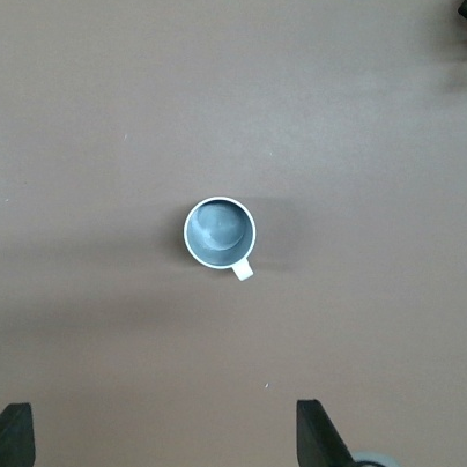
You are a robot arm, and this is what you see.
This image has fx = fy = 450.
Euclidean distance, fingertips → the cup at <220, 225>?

44.5 centimeters

